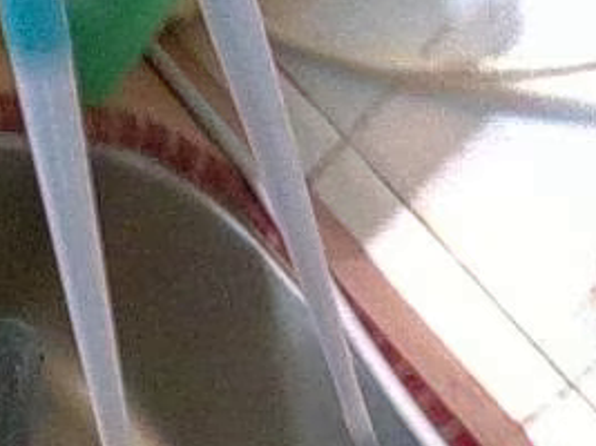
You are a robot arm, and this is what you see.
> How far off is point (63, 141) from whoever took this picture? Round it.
10 centimeters
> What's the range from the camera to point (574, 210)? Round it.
48 centimeters
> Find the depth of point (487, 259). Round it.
50 centimeters
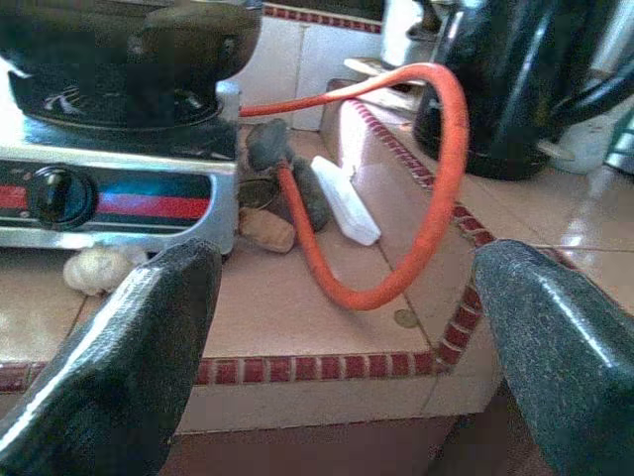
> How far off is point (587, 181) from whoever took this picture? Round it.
45 centimeters
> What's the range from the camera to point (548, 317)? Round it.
7 centimeters
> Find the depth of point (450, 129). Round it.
27 centimeters
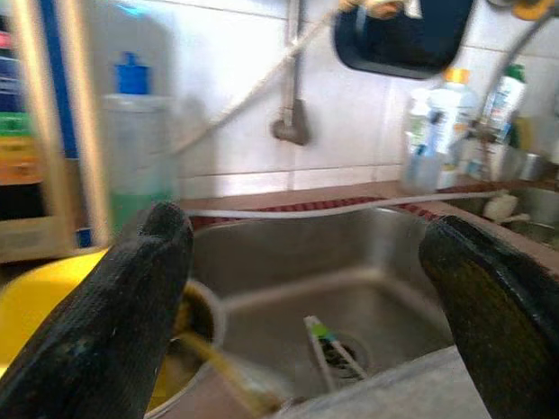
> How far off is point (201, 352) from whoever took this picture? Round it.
25 centimeters
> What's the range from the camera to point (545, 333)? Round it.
6 centimeters
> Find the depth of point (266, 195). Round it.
62 centimeters
